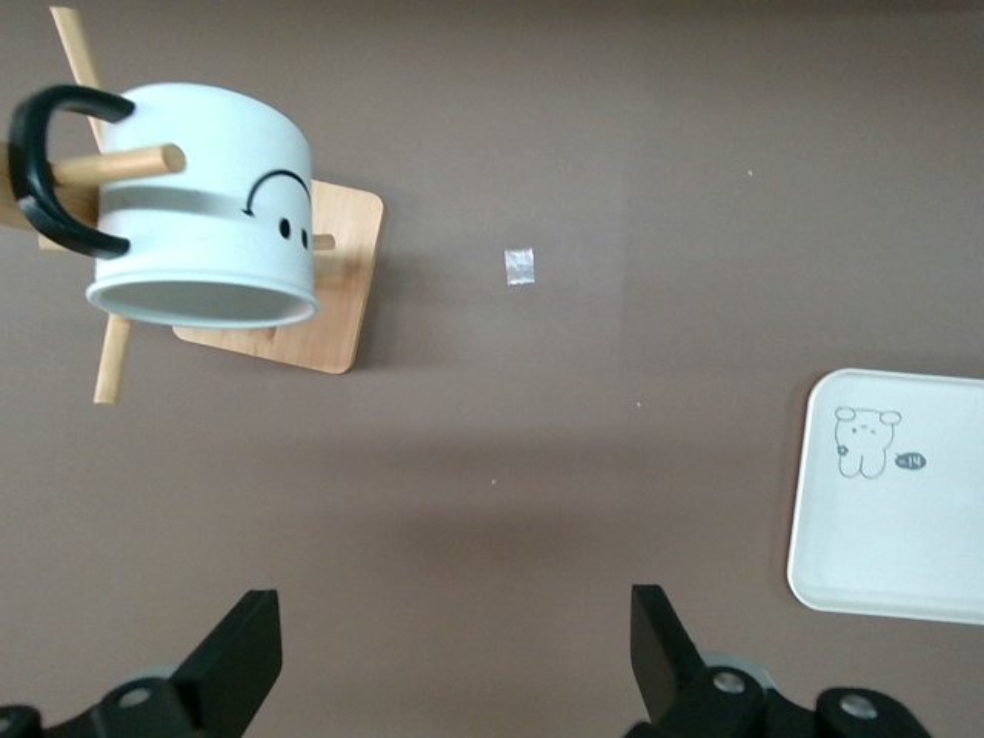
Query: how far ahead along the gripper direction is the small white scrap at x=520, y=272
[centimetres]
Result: 37 centimetres.
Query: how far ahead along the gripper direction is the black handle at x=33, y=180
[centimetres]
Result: 5 centimetres.
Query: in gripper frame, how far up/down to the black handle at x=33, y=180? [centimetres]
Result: Up 13 centimetres.
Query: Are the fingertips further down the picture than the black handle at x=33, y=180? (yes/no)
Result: Yes.
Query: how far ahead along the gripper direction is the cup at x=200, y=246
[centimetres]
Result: 8 centimetres.
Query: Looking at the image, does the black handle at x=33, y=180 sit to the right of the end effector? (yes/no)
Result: No.
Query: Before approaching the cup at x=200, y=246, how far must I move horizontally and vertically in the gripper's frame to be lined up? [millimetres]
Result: Left 107 millimetres; up 107 millimetres.
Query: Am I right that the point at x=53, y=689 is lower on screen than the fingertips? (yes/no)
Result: Yes.
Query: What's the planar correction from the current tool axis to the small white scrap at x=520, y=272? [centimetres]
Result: Right 3 centimetres; up 12 centimetres.
